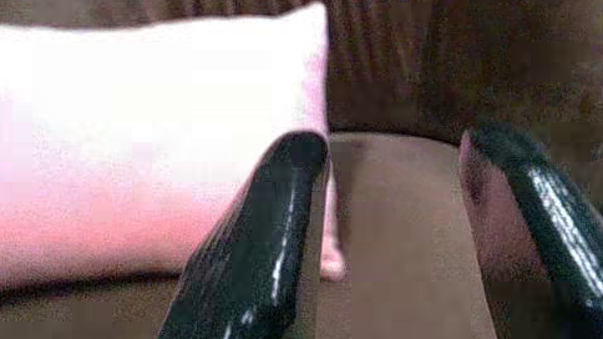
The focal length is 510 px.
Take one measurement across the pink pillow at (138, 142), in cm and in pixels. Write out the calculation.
True span ≈ 24.0 cm
Opposite edges: (135, 28), (143, 270)
Span in pixels = √((143 − 135)² + (270 − 28)²) = 242 px
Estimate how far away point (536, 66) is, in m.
0.57
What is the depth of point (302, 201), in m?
0.07
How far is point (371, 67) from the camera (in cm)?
72.7
